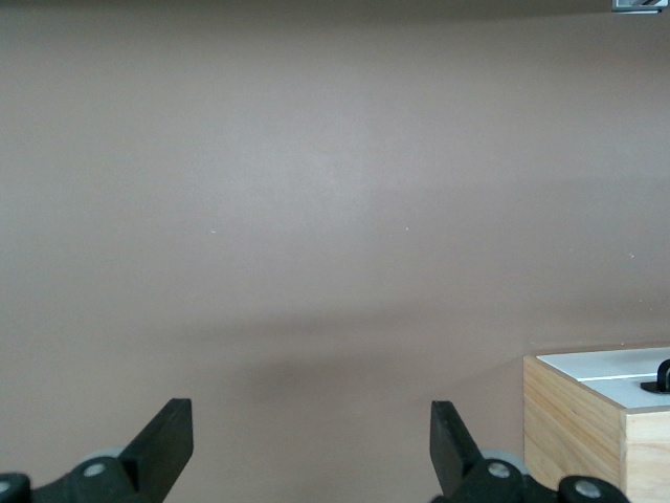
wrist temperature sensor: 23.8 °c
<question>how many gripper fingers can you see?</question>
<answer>two of them</answer>
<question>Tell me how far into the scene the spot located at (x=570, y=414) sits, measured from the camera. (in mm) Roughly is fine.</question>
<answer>About 508 mm.</answer>
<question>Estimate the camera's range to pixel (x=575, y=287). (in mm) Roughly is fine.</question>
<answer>It's roughly 622 mm from the lens.</answer>
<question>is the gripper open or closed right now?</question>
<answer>it's open, with a wide gap between the two fingers.</answer>
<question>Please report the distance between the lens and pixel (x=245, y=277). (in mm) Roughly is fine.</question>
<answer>Maybe 582 mm.</answer>
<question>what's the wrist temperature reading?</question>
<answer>the wrist temperature sensor reads 23.8 °c.</answer>
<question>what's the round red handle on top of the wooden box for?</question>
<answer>the fitting on top of the box is actually black, not red.</answer>
